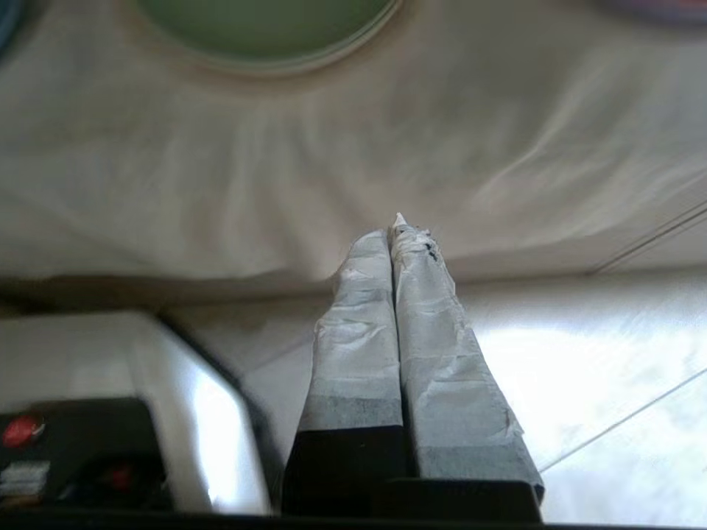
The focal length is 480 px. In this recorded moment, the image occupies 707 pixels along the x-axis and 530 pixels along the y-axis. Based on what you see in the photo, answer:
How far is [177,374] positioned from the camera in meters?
0.495

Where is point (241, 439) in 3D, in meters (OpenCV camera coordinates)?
(-0.117, 0.182, 0.491)

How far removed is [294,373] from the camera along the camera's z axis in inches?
28.89

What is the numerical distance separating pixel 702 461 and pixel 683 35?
2.067 feet

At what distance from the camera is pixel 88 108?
27.4 cm

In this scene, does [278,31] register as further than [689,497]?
No

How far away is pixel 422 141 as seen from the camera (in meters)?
0.284

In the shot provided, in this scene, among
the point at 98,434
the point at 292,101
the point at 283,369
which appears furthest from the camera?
the point at 283,369

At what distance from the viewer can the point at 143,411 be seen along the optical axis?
48.0cm

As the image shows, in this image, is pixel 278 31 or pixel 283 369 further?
pixel 283 369

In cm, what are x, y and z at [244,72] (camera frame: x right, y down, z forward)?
(-6.0, -10.6, 26.0)

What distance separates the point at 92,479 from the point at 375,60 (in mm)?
476

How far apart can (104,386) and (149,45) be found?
359mm

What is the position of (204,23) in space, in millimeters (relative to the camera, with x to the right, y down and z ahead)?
(-88, -143, 277)

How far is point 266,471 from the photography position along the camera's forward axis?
500 millimetres

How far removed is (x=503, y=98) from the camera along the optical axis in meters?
0.277

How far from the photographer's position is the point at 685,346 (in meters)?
0.683

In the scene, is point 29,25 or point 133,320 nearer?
point 29,25

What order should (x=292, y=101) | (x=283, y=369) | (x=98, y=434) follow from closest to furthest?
(x=292, y=101) → (x=98, y=434) → (x=283, y=369)

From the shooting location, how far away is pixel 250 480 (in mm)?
477

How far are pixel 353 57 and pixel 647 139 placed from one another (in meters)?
0.191

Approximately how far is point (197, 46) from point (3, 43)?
128 millimetres

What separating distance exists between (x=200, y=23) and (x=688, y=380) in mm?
761
